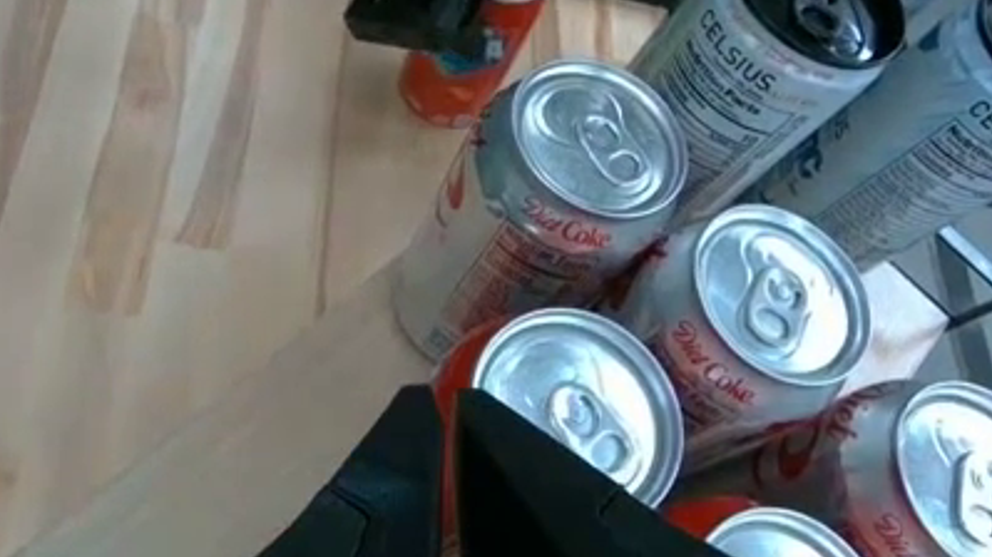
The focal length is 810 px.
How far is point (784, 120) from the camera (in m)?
0.232
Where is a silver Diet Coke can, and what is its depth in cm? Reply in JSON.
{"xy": [747, 312], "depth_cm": 21.3}
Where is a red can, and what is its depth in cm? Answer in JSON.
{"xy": [448, 83], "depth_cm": 50.6}
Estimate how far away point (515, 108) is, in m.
0.228
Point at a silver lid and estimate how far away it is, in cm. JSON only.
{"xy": [570, 371], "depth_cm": 19.4}
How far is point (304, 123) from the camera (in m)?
0.528
